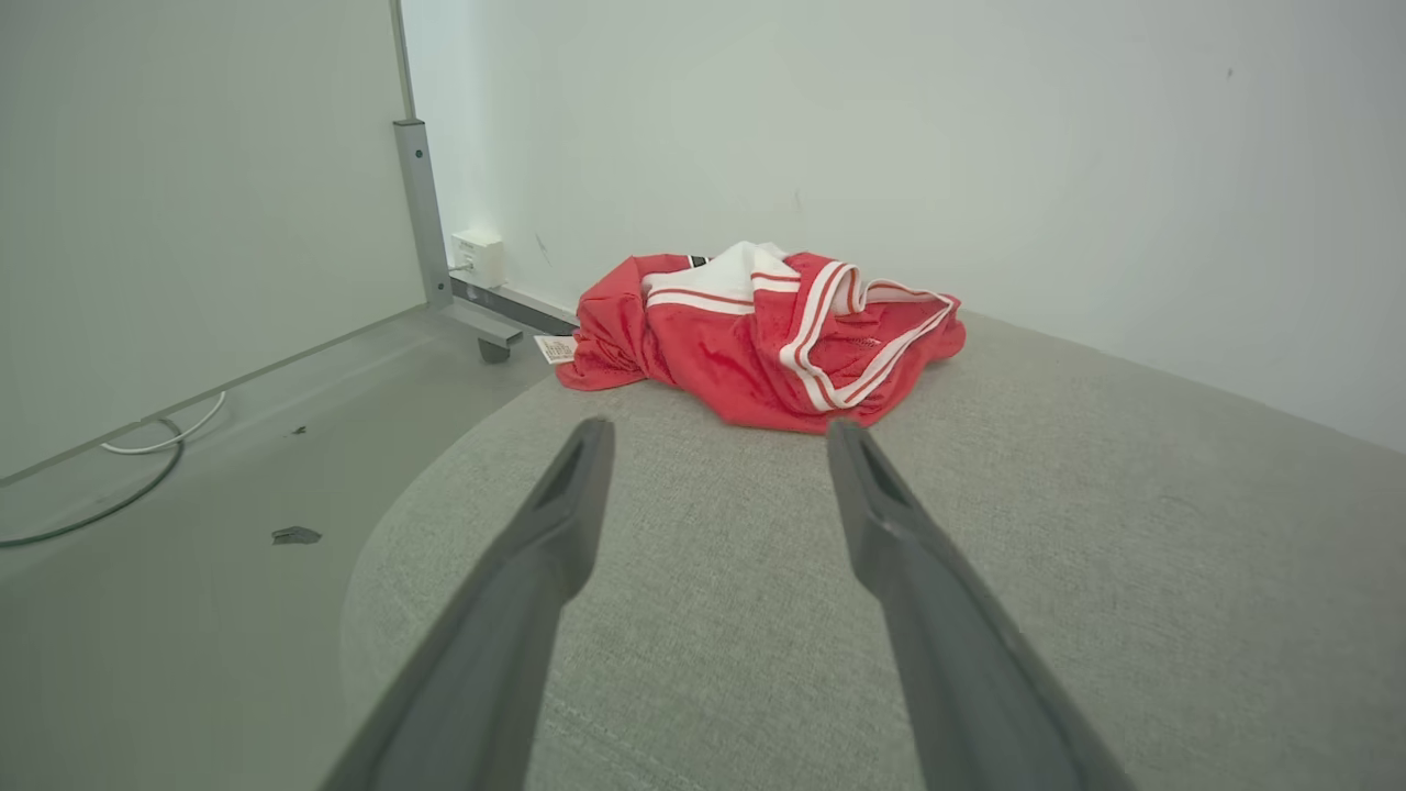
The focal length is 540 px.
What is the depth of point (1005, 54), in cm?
55.9
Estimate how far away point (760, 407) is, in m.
0.312
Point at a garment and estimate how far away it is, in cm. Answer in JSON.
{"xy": [770, 330], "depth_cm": 32.4}
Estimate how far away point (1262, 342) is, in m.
0.562
